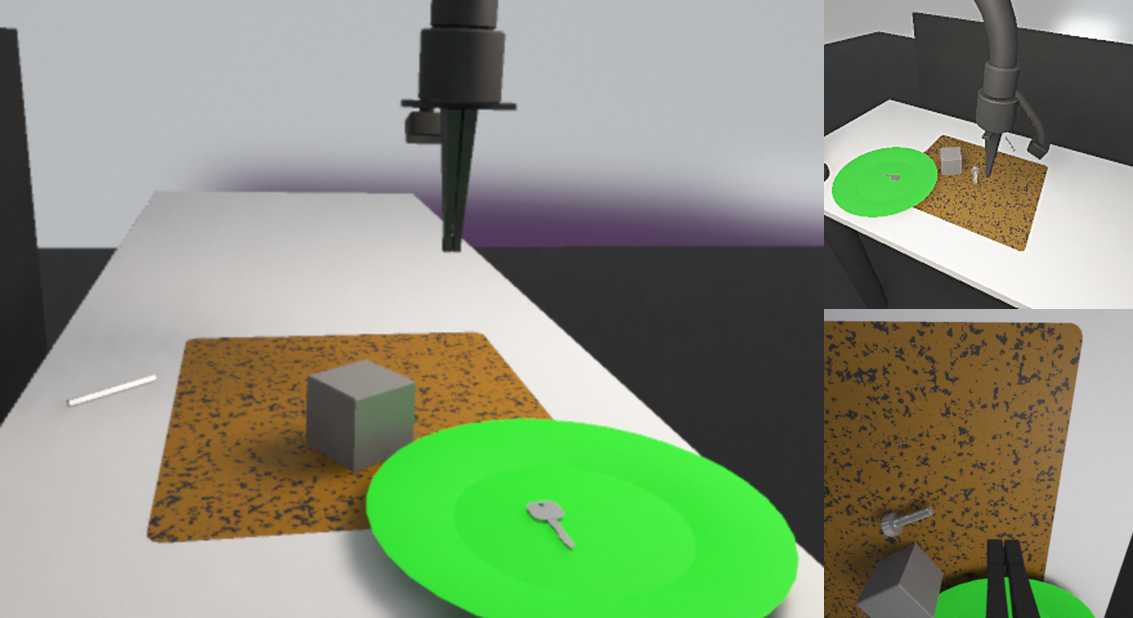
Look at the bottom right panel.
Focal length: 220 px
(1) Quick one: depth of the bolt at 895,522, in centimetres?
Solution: The depth at the bolt at 895,522 is 22.9 cm.
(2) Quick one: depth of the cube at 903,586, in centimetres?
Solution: The depth at the cube at 903,586 is 20.8 cm.
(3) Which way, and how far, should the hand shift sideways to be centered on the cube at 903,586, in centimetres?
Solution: Centering the tool tip on the cube at 903,586 calls for a sideways translation of 8.7 cm left.
